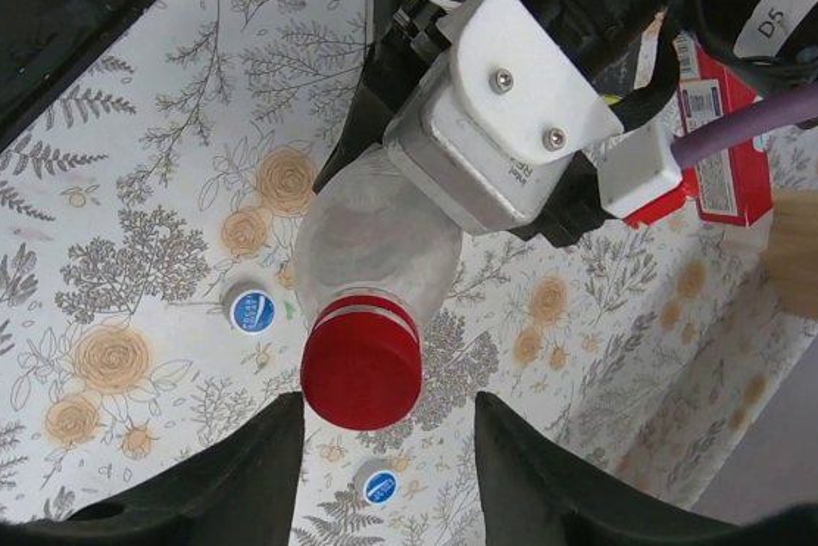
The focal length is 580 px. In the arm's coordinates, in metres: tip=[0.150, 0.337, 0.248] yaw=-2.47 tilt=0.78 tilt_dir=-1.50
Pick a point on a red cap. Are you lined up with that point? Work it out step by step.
Red cap: pixel (361, 362)
Going straight down, the gripper lands at: (387, 406)
Offset right in the image ~ -0.008 m
Offset up in the image ~ 0.013 m
Image right, in the arm's axes = (cos(yaw), sin(yaw)) = (cos(-2.47), sin(-2.47)) = (-0.783, -0.622)
Image up, in the arm's axes = (-sin(yaw), cos(yaw)) = (0.622, -0.783)
Move = offset right * image right + offset up * image up = -0.008 * (-0.783, -0.622) + 0.013 * (0.622, -0.783) = (0.014, -0.005) m
New position = tip + move = (0.150, 0.337) + (0.014, -0.005) = (0.164, 0.332) m
Length of the move = sqrt(0.014**2 + (-0.005)**2) = 0.015 m
Lined up (within 0.02 m)? 0.015 < 0.02, so yes
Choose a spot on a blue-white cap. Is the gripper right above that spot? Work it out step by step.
Blue-white cap: pixel (250, 306)
Going straight down, the gripper lands at: (387, 406)
Offset right in the image ~ 0.023 m, after correcting for the viewing angle (in raw pixels, the point is left of the landing spot)
Offset up in the image ~ -0.017 m, after correcting for the viewing angle (in raw pixels, the point is above the landing spot)
Image right, in the arm's axes = (cos(yaw), sin(yaw)) = (cos(-2.47), sin(-2.47)) = (-0.783, -0.622)
Image up, in the arm's axes = (-sin(yaw), cos(yaw)) = (0.622, -0.783)
Move = offset right * image right + offset up * image up = 0.023 * (-0.783, -0.622) + (-0.017) * (0.622, -0.783) = (-0.029, -0.001) m
New position = tip + move = (0.150, 0.337) + (-0.029, -0.001) = (0.121, 0.336) m
Length of the move = sqrt((-0.029)**2 + (-0.001)**2) = 0.029 m
Lined up (within 0.02 m)? 0.029 >= 0.02, so no
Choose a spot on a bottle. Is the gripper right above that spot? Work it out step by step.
Bottle: pixel (378, 250)
Going straight down, the gripper lands at: (387, 406)
Offset right in the image ~ 0.016 m
Offset up in the image ~ 0.035 m
Image right, in the arm's axes = (cos(yaw), sin(yaw)) = (cos(-2.47), sin(-2.47)) = (-0.783, -0.622)
Image up, in the arm's axes = (-sin(yaw), cos(yaw)) = (0.622, -0.783)
Move = offset right * image right + offset up * image up = 0.016 * (-0.783, -0.622) + 0.035 * (0.622, -0.783) = (0.009, -0.037) m
New position = tip + move = (0.150, 0.337) + (0.009, -0.037) = (0.159, 0.300) m
Length of the move = sqrt(0.009**2 + (-0.037)**2) = 0.038 m
Lined up (within 0.02 m)? 0.038 >= 0.02, so no
